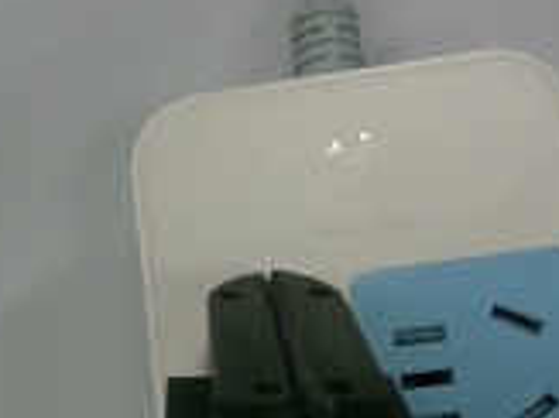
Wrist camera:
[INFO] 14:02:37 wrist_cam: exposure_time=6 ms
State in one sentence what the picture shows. The picture shows a close view of a white power strip with a blue socket panel and a black gripper in front of it.
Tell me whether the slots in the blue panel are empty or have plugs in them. The slots that can be seen in the blue panel are empty.
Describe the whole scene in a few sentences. A white power strip with rounded corners lies on a plain grey surface, with a ribbed grey cable fitting at its top edge. A blue panel with dark slots fills the lower right, and faint raised lettering marks the white casing. A black gripper reaches in from the bottom of the view.
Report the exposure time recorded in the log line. The recorded exposure time is 6 ms.
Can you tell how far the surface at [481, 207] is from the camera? 117 millimeters.
